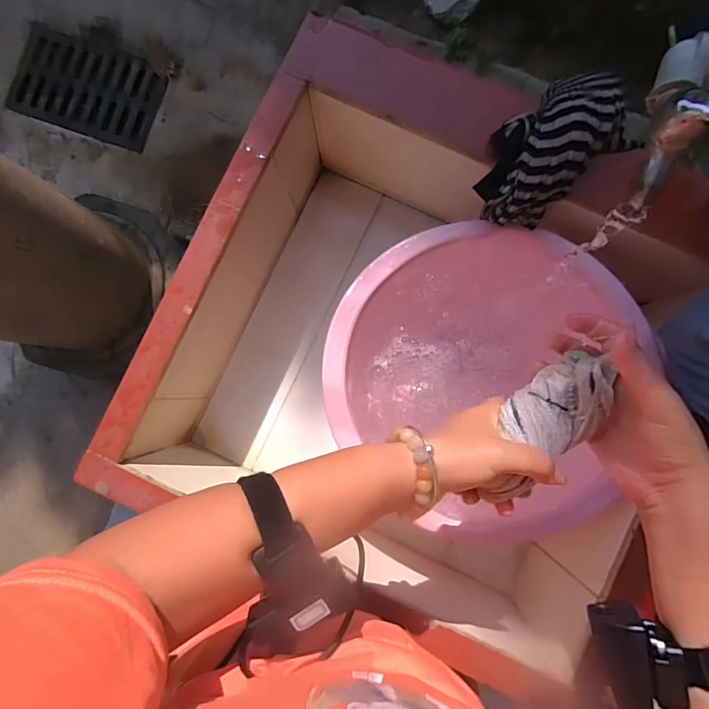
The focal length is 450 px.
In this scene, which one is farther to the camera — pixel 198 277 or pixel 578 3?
pixel 578 3

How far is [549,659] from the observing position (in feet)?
1.595

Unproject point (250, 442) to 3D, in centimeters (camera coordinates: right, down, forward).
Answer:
(-15.0, 12.6, 64.7)

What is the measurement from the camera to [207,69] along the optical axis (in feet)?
4.718

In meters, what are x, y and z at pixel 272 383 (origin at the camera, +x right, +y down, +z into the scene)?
(-0.118, 0.043, 0.657)

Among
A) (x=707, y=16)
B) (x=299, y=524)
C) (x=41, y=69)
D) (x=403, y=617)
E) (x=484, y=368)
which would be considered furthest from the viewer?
(x=41, y=69)

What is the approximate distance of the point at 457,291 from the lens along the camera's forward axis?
507mm

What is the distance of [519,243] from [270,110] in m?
0.309

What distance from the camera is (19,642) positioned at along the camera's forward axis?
17.4cm

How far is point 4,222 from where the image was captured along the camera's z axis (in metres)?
0.573

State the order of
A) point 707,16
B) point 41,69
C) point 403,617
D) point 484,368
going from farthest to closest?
point 41,69 > point 707,16 > point 484,368 > point 403,617

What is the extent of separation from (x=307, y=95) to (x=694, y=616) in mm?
581

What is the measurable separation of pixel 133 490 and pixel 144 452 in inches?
2.81

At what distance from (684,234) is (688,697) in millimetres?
451

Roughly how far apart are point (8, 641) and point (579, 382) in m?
0.347

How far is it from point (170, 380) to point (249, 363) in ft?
0.508

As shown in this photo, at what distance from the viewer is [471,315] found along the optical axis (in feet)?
1.667

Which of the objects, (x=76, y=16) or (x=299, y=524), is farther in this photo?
(x=76, y=16)

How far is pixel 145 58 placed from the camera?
144.6 centimetres

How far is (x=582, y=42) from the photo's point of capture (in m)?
1.148

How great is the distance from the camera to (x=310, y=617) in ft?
0.956

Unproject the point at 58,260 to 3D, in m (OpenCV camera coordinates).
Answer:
(-0.477, -0.152, 0.725)

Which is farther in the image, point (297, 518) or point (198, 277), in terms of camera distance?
point (198, 277)
